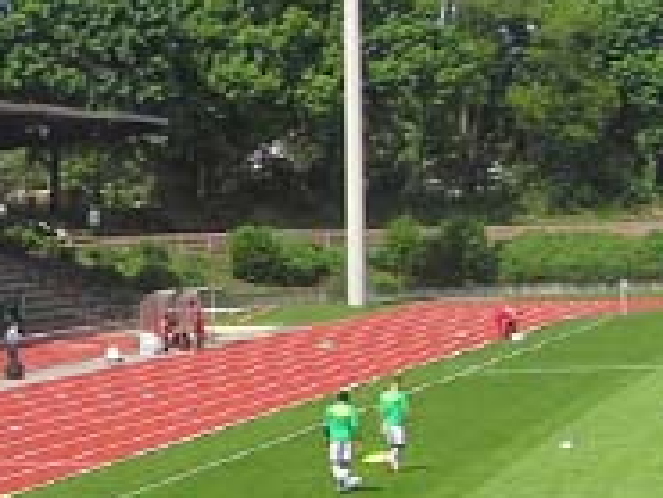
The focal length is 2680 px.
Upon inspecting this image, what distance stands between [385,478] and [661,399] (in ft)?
36.9

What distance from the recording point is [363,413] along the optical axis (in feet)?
127

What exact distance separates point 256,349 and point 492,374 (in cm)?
1092

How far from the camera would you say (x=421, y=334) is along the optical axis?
196 feet

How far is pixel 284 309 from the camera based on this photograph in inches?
2834

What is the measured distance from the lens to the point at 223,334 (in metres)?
62.3

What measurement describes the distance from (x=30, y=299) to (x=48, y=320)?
1.52 meters

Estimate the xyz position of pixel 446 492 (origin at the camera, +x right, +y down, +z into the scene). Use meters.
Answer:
(1.14, 2.49, 27.91)

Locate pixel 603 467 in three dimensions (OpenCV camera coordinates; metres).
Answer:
(2.93, 2.40, 30.25)

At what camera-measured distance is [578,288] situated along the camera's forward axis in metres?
78.5

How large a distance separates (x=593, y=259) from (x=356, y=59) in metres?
18.0

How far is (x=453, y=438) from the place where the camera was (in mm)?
34166

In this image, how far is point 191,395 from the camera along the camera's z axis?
43.8 m

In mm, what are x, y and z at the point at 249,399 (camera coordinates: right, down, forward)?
(-1323, 2387, 42835)

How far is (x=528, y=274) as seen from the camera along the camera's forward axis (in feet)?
260

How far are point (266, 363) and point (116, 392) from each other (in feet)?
22.9

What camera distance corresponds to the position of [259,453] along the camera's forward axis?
32.8 meters
